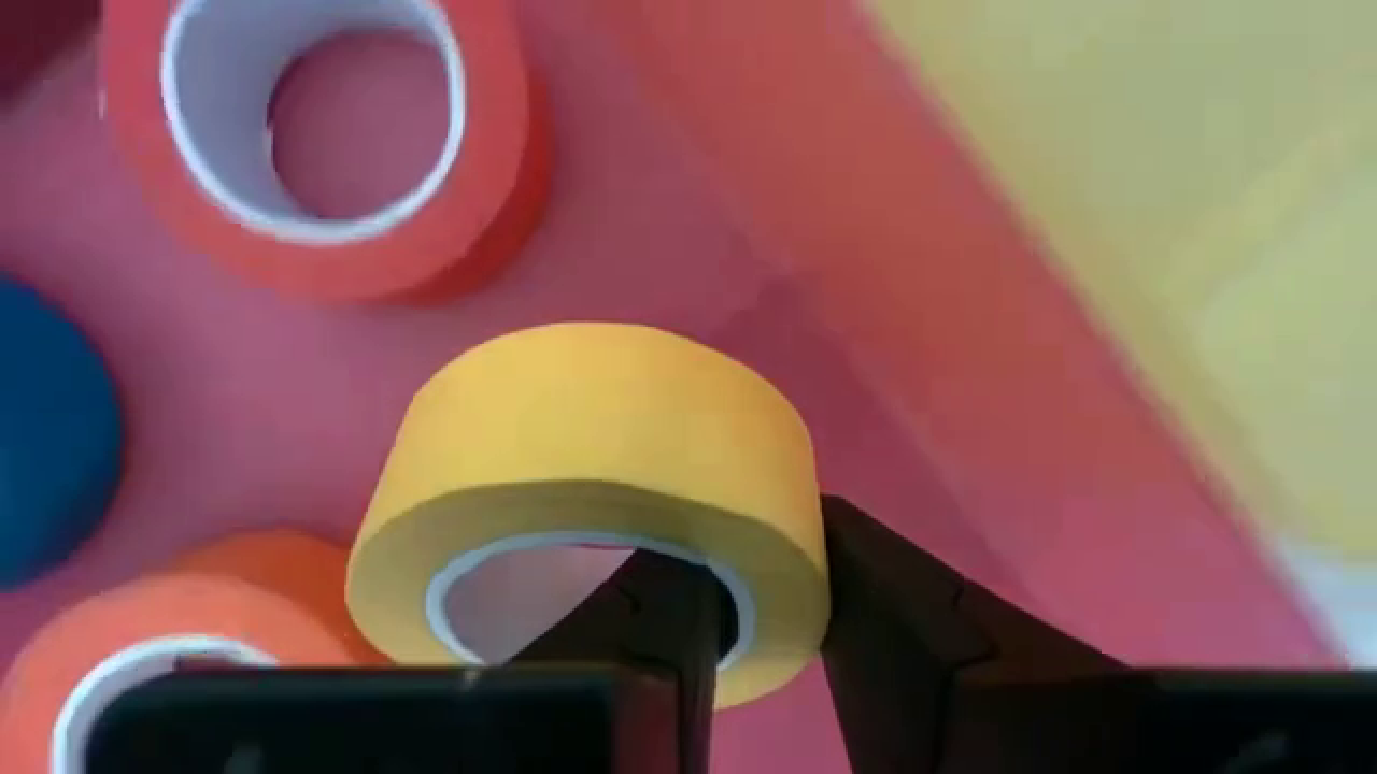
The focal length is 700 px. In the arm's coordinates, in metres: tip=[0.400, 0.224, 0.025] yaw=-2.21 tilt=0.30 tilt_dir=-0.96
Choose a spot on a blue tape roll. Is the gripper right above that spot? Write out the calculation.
Blue tape roll: pixel (59, 405)
Where the gripper would land: (758, 515)
Offset right in the picture ≈ -0.112 m
Offset up in the picture ≈ 0.018 m
Picture right, in the arm's axes = (cos(yaw), sin(yaw)) = (cos(-2.21), sin(-2.21)) = (-0.597, -0.803)
Picture up, in the arm's axes = (-sin(yaw), cos(yaw)) = (0.803, -0.597)
Move = offset right × picture right + offset up × picture up = -0.112 × (-0.597, -0.803) + 0.018 × (0.803, -0.597) = (0.081, 0.079) m
Target = tip + move = (0.400, 0.224) + (0.081, 0.079) = (0.481, 0.303) m
Length of the move = √(0.081² + 0.079²) = 0.113 m
Lined up (within 0.02 m)? 0.113 ≥ 0.02, so no
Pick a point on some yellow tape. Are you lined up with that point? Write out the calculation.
Yellow tape: pixel (594, 433)
Where the gripper would land: (758, 515)
Offset right in the picture ≈ -0.024 m
Offset up in the picture ≈ 0.017 m
Picture right, in the arm's axes = (cos(yaw), sin(yaw)) = (cos(-2.21), sin(-2.21)) = (-0.597, -0.803)
Picture up, in the arm's axes = (-sin(yaw), cos(yaw)) = (0.803, -0.597)
Move = offset right × picture right + offset up × picture up = -0.024 × (-0.597, -0.803) + 0.017 × (0.803, -0.597) = (0.028, 0.009) m
Target = tip + move = (0.400, 0.224) + (0.028, 0.009) = (0.428, 0.233) m
Length of the move = √(0.028² + 0.009²) = 0.029 m
Lined up (within 0.02 m)? 0.029 ≥ 0.02, so no
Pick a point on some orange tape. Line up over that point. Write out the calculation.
Orange tape: pixel (199, 54)
Where the gripper would land: (758, 515)
Offset right in the picture ≈ -0.079 m
Offset up in the picture ≈ 0.068 m
Picture right, in the arm's axes = (cos(yaw), sin(yaw)) = (cos(-2.21), sin(-2.21)) = (-0.597, -0.803)
Picture up, in the arm's axes = (-sin(yaw), cos(yaw)) = (0.803, -0.597)
Move = offset right × picture right + offset up × picture up = -0.079 × (-0.597, -0.803) + 0.068 × (0.803, -0.597) = (0.102, 0.023) m
Target = tip + move = (0.400, 0.224) + (0.102, 0.023) = (0.502, 0.247) m
Length of the move = √(0.102² + 0.023²) = 0.105 m
Lined up already (within 0.02 m)? 0.105 ≥ 0.02, so no
